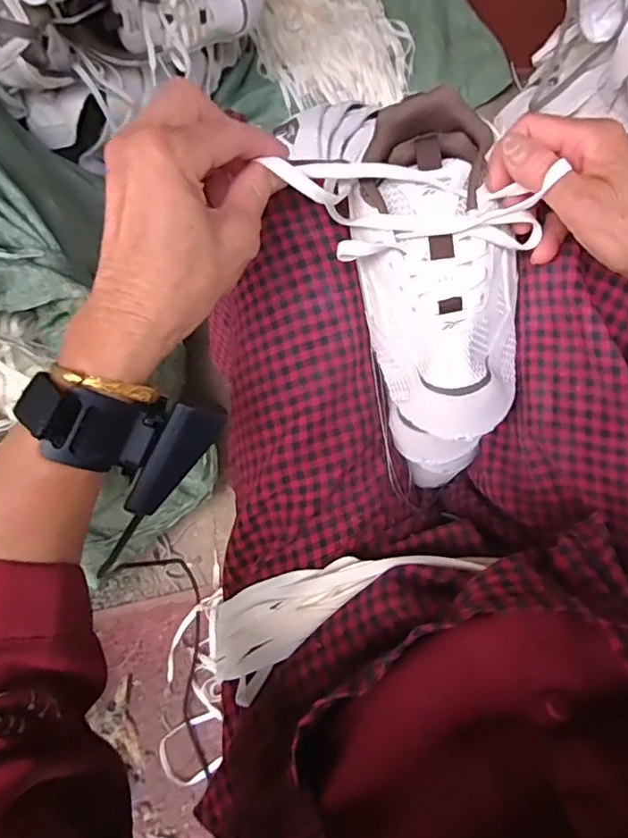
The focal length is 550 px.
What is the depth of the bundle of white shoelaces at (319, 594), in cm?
35.7
